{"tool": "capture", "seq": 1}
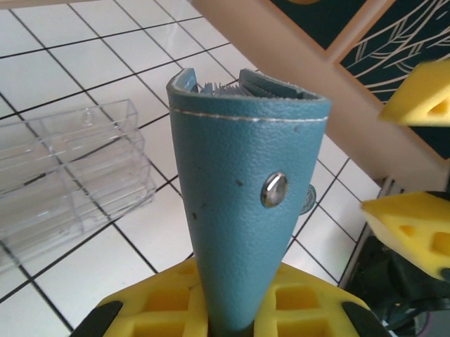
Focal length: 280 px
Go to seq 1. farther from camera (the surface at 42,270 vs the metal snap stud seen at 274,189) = The surface at 42,270
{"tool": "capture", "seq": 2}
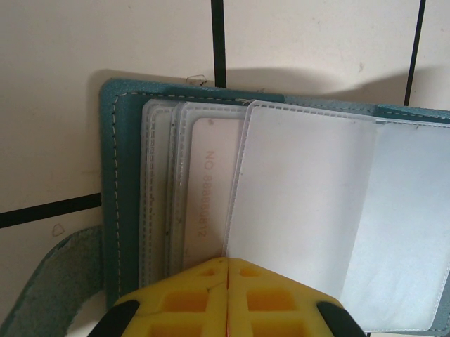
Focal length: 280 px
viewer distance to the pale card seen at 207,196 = 8.0 centimetres
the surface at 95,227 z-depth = 7.9 centimetres
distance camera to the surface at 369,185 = 10.1 centimetres
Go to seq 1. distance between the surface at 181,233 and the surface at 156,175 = 9.4 centimetres
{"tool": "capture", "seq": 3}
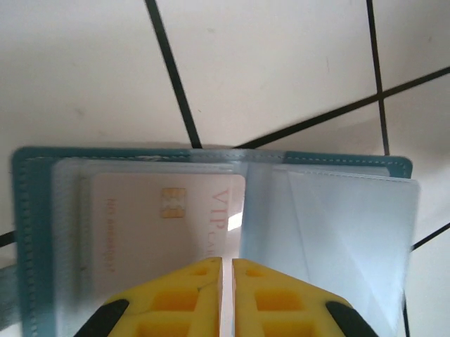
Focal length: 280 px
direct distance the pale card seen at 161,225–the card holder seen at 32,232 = 4.4 centimetres
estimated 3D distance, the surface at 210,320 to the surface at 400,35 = 15.9 centimetres
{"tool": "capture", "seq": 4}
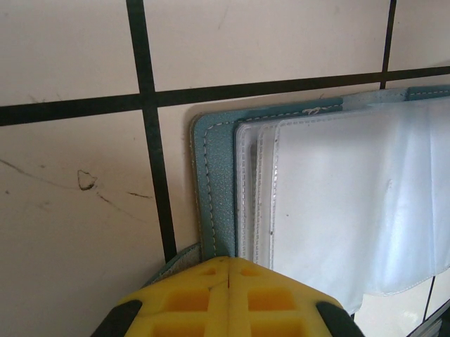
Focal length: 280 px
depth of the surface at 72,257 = 7.1 centimetres
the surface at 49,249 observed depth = 6.8 centimetres
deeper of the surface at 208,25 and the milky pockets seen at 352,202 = The milky pockets seen at 352,202
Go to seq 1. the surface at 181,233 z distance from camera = 38.3 centimetres
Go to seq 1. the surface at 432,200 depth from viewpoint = 14.1 centimetres
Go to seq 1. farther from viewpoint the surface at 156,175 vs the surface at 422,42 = The surface at 422,42
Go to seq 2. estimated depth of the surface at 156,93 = 7.6 centimetres
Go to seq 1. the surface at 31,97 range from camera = 39.3 centimetres
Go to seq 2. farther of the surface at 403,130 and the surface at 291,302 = The surface at 403,130
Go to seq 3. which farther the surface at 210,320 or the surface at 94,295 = The surface at 94,295
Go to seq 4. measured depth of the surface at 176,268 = 8.6 centimetres
